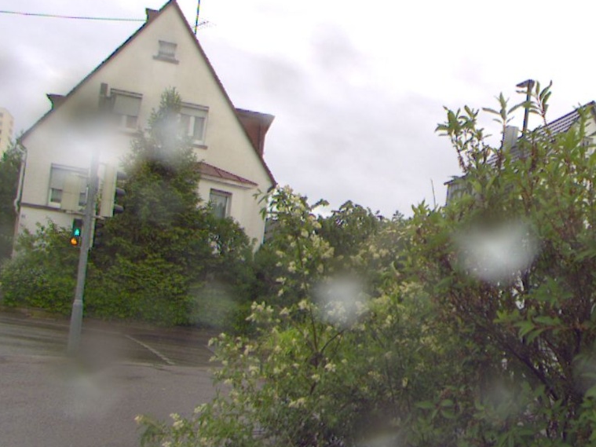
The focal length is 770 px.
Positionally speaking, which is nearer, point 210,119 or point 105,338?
point 105,338

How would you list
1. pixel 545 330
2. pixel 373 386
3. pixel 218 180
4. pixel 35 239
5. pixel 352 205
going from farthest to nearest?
pixel 352 205 > pixel 218 180 > pixel 35 239 > pixel 373 386 > pixel 545 330

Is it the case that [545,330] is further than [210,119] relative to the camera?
No

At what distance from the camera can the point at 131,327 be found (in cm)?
2514

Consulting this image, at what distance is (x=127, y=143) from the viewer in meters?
28.6

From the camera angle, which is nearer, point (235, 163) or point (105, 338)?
point (105, 338)

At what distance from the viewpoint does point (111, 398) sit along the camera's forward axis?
334 inches

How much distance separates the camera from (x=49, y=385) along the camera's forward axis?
9.06 metres

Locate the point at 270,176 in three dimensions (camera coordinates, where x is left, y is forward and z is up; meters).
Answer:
(0.93, 29.10, 1.61)

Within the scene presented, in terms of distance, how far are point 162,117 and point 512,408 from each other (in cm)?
2524

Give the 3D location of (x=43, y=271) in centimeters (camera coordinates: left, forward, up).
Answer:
(761, 2489, -149)

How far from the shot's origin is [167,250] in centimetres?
2550

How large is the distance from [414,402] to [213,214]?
944 inches

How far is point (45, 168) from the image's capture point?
28.1 m

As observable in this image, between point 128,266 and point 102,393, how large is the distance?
16.7 meters

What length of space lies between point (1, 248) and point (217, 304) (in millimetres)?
11015

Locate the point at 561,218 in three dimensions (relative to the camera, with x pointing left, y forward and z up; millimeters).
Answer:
(-832, 2379, 22)

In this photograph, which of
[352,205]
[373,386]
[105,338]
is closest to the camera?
[373,386]

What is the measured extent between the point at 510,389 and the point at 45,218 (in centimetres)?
2697

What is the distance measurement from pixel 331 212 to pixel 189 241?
1491cm

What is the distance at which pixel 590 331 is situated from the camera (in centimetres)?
213

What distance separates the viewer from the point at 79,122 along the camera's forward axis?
28418mm

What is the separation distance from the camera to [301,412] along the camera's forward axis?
347 inches
